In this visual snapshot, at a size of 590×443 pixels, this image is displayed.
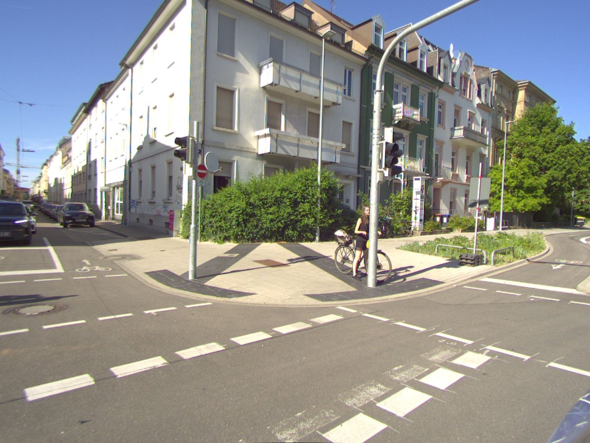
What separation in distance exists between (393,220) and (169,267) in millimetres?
13513

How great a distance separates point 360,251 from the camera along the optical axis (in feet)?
28.8

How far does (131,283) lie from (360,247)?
5.17 meters

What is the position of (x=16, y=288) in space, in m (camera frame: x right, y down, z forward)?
(-5.30, 1.22, 7.01)

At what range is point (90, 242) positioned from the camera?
16.0m

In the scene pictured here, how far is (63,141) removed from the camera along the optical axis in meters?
76.4

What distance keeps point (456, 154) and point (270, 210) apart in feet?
87.2

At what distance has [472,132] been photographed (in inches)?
1335

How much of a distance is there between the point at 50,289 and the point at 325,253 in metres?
7.72

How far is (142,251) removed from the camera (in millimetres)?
13307

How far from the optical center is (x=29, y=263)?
384 inches

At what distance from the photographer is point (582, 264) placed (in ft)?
37.5

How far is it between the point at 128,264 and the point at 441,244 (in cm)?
1067

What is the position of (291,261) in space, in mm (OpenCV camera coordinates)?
(-106, 1134, 10951)

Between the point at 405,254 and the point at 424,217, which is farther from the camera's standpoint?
the point at 424,217

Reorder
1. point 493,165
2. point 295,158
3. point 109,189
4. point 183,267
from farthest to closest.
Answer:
point 493,165 > point 109,189 > point 295,158 > point 183,267

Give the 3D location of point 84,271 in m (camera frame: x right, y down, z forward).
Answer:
(-5.16, 1.18, 9.04)

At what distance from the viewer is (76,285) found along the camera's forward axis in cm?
741

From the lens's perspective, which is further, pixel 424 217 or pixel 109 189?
pixel 109 189

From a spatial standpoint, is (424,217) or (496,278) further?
(424,217)

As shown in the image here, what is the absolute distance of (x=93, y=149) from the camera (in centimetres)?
4100

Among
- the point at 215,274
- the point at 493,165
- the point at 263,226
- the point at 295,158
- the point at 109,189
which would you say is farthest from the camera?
the point at 493,165

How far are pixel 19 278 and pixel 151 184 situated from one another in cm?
1547
